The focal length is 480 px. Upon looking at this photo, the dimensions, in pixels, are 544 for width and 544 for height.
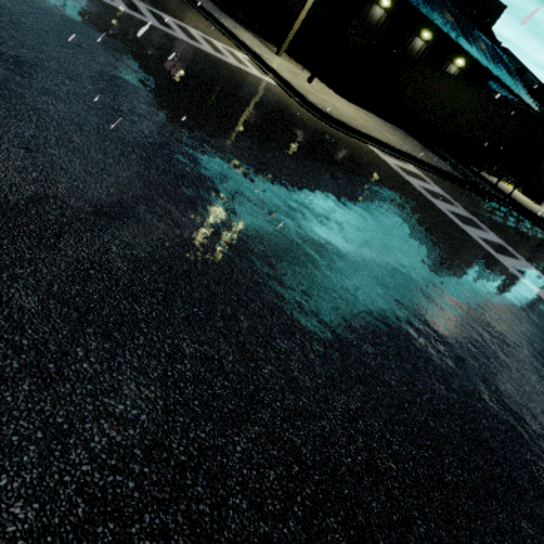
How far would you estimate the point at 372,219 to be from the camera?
9783mm

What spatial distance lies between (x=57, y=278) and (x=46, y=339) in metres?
0.64

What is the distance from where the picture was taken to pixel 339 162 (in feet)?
40.3

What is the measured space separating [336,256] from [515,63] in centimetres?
5850

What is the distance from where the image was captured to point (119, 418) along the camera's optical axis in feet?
10.3

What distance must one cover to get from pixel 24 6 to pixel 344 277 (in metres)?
7.77

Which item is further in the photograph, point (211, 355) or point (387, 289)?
point (387, 289)

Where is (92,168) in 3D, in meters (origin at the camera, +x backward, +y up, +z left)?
(-5.29, 1.19, 2.03)

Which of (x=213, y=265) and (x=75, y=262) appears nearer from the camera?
(x=75, y=262)

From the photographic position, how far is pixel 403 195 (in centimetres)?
1338

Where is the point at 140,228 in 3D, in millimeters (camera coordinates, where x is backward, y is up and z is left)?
(-4899, 474, 1363)

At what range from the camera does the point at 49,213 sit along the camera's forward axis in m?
4.28

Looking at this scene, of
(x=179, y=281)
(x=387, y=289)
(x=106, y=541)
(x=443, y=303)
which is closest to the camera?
(x=106, y=541)

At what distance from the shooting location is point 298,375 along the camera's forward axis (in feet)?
14.7

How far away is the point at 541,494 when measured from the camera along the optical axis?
5.20 metres

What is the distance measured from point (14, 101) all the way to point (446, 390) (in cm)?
619

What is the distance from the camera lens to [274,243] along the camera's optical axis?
6.36 m

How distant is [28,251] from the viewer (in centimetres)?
378

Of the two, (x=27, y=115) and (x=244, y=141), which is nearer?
(x=27, y=115)

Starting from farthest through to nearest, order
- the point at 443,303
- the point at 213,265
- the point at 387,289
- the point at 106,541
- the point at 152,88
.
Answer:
1. the point at 152,88
2. the point at 443,303
3. the point at 387,289
4. the point at 213,265
5. the point at 106,541

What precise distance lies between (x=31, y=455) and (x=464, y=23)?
1484 inches

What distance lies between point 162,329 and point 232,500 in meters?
1.41

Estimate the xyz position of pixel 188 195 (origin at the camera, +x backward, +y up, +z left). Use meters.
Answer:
(-6.07, 1.01, 1.08)
